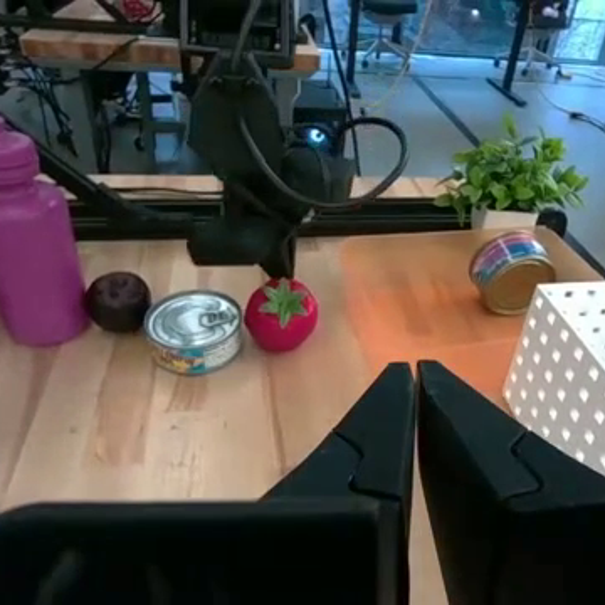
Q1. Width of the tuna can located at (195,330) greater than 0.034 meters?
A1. Yes.

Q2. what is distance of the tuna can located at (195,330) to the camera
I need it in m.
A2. Approx. 0.481 meters.

